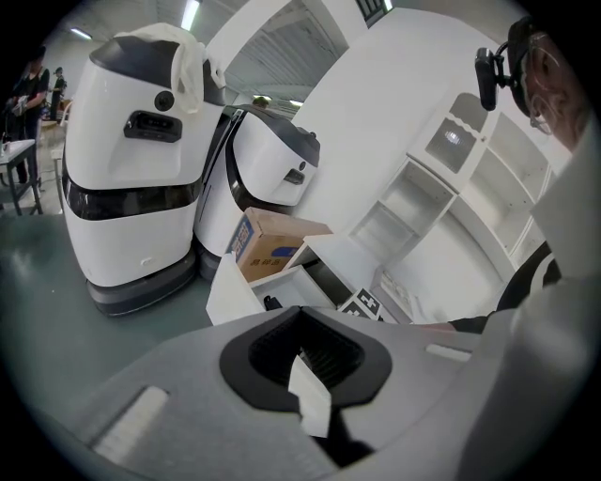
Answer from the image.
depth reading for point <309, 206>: 1.153 m
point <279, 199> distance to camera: 0.795 m
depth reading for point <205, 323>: 0.644 m
